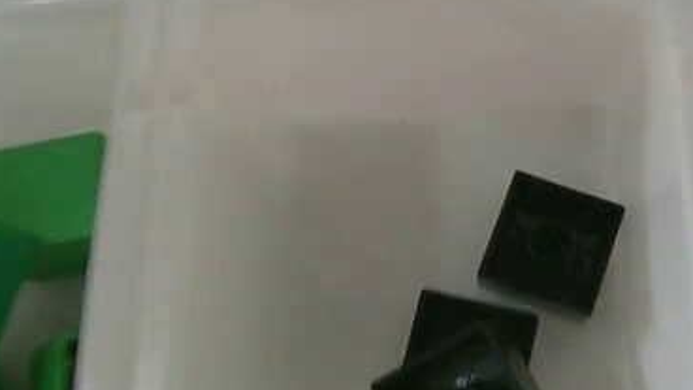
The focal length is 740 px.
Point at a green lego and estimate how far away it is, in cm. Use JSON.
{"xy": [36, 187], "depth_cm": 20.4}
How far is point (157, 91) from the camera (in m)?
0.163
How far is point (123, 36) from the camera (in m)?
0.169
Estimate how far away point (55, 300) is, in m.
0.227
